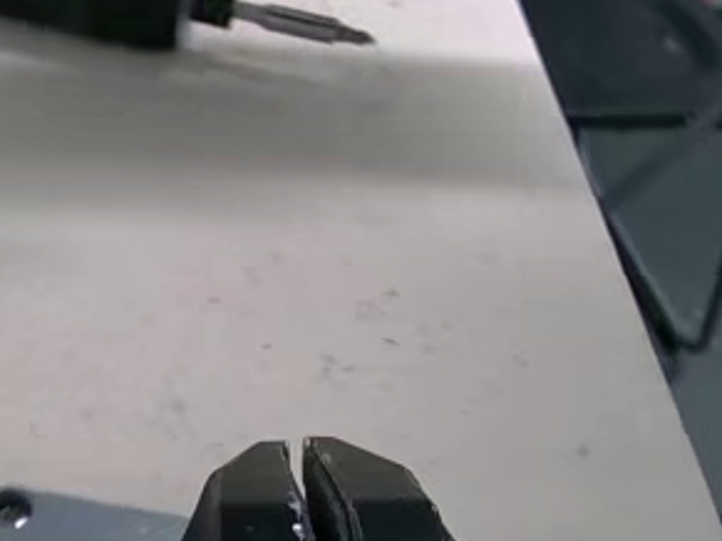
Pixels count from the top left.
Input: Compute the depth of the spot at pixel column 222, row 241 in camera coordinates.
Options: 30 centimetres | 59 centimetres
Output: 30 centimetres
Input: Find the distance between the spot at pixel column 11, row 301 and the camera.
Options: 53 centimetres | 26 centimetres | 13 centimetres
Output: 26 centimetres
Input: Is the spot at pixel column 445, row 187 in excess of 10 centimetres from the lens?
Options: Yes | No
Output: Yes
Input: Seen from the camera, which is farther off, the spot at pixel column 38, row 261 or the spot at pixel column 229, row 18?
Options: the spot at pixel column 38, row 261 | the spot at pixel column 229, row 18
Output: the spot at pixel column 229, row 18
